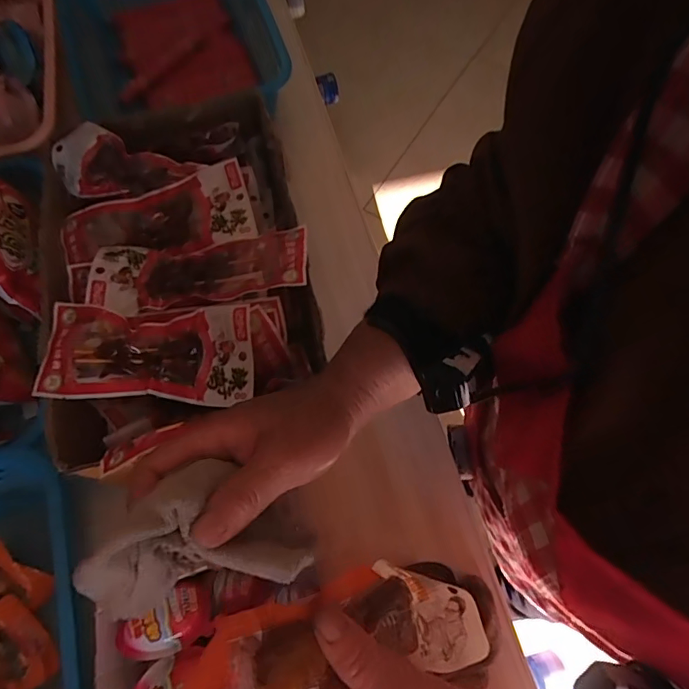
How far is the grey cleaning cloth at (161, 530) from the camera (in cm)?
23.3
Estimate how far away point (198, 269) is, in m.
0.421
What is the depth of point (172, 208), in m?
0.461
